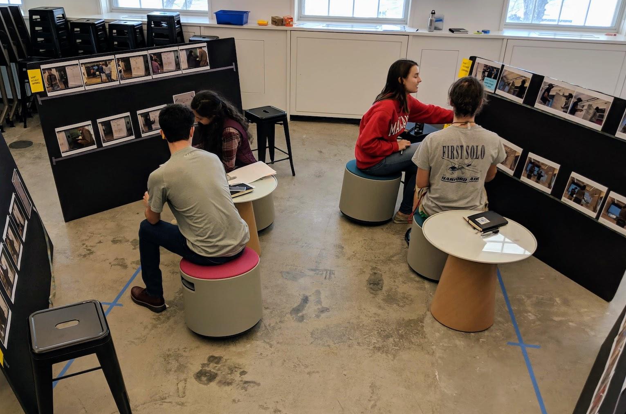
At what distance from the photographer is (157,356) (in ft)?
9.25

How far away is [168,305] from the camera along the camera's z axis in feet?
10.6

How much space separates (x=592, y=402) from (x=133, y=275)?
2882 mm

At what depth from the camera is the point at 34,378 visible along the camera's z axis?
2.06 meters

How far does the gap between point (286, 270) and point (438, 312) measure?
1125 millimetres

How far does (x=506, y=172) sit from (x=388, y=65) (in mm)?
2778

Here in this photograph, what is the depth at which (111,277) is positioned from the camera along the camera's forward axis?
11.4 ft

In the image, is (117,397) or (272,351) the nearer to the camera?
(117,397)

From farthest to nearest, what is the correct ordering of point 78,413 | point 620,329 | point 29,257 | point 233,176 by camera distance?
point 233,176, point 29,257, point 78,413, point 620,329

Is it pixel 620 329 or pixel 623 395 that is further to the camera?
pixel 620 329

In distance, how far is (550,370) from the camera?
9.16ft

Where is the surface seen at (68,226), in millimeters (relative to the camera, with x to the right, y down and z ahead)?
(-2036, 162, 4075)

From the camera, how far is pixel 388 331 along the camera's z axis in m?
3.04

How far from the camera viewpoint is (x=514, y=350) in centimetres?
294

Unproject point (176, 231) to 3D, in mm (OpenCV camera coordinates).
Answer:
(-786, 140, 2808)

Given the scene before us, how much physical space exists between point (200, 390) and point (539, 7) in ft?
20.5

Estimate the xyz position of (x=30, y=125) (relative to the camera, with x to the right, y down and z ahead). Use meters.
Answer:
(-3.62, -1.05, 6.27)

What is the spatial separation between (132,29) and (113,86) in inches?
89.1

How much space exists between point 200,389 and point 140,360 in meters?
0.43

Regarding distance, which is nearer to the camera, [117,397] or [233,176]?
[117,397]

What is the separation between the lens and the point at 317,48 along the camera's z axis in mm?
6191

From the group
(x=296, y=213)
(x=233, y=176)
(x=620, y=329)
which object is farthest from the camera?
(x=296, y=213)

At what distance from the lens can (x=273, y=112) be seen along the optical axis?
4766 mm
